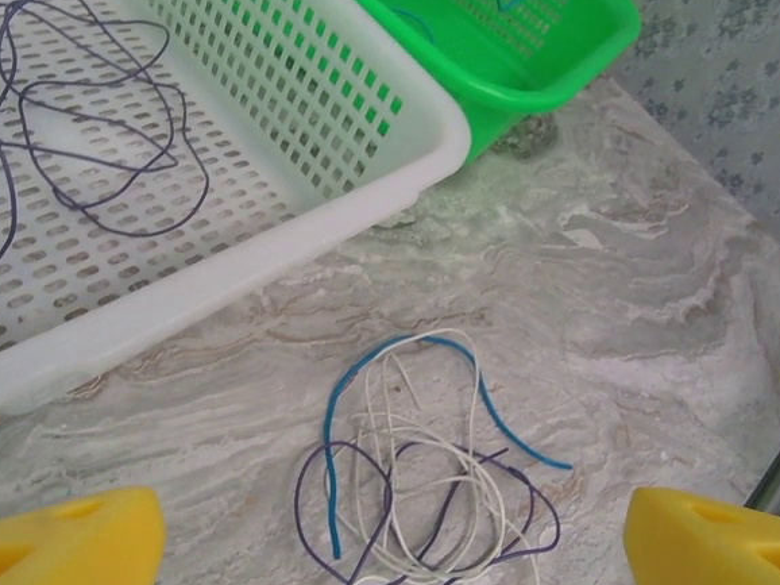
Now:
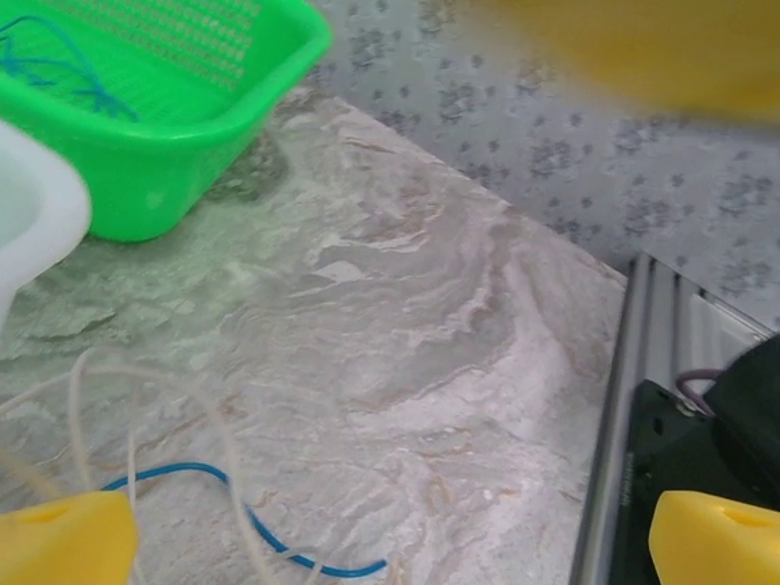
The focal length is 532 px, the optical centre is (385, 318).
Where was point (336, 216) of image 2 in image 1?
[589, 190]
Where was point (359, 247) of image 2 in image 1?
[603, 222]
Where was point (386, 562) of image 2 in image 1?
[572, 467]
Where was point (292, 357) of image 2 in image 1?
[532, 294]
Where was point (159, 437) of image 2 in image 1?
[433, 318]
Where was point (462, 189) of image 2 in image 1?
[709, 194]
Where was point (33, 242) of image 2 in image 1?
[440, 158]
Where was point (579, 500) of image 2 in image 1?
[744, 495]
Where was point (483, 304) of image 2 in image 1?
[702, 304]
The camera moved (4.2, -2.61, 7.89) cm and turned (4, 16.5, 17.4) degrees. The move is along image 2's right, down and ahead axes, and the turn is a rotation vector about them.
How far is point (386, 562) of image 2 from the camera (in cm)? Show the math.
Same point in image 1: (572, 467)
Lens distortion: small
Without the rotation = (572, 467) rotated by (-4, -16.5, -17.4) degrees = (455, 458)
Disparity in y = 458 - 562 = -104 px
Pixels from centre = 458 - 318 = 140 px
Depth = (focal length * move down - pixels from centre * move ahead) / disparity = (532 * (-2.61) - 140 * 7.89) / (-104) = (-1388.52 - 1104.6) / (-104) = -2493.12 / (-104) = 24.0 cm
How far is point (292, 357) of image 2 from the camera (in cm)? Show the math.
Same point in image 1: (532, 294)
Lens distortion: small
Without the rotation = (532, 294) rotated by (-4, -16.5, -17.4) degrees = (370, 312)
Disparity in x = 370 - 292 = 78 px
Pixels from centre = 370 - 385 = -15 px
Depth = (focal length * move right - pixels from centre * move ahead) / disparity = (532 * 4.2 - (-15) * 7.89) / 78 = (2234.4 - (-118.35)) / 78 = 2352.75 / 78 = 30.2 cm
